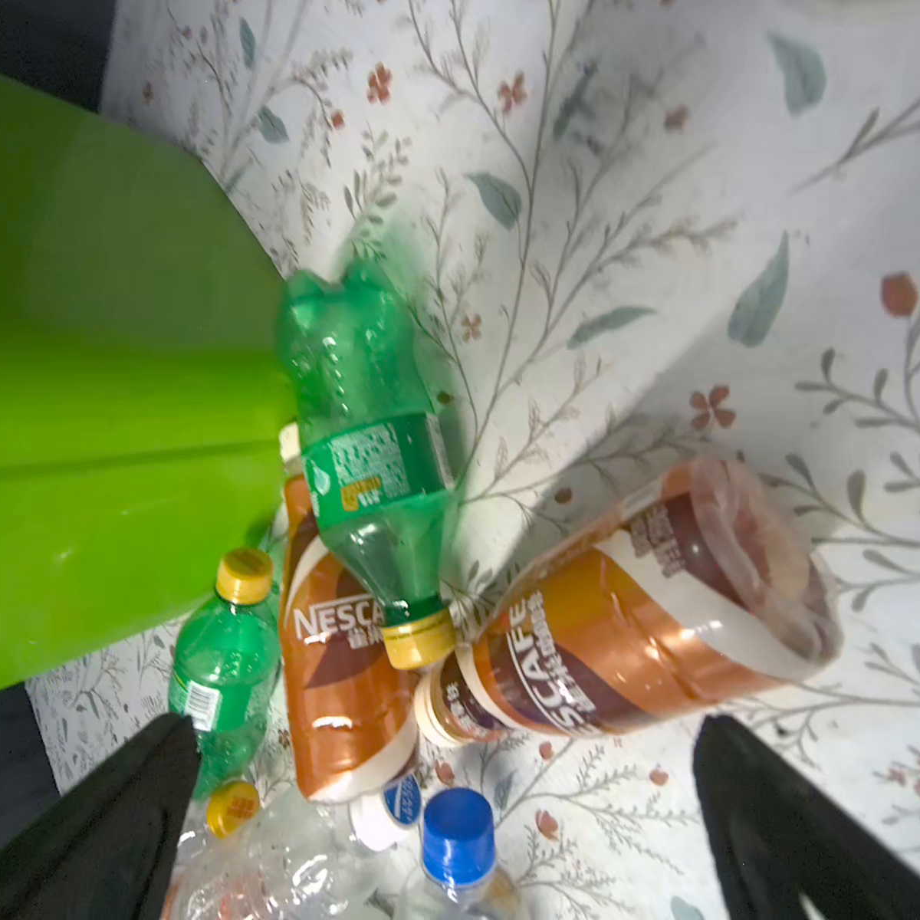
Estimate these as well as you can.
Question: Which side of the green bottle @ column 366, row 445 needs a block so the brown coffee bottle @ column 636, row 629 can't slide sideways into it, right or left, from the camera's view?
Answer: right

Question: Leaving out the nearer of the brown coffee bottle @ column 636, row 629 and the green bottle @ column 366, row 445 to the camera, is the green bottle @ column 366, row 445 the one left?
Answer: yes

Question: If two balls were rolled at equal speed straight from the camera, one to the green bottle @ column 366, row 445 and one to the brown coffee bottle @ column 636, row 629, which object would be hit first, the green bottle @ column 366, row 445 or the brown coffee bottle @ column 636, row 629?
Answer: the brown coffee bottle

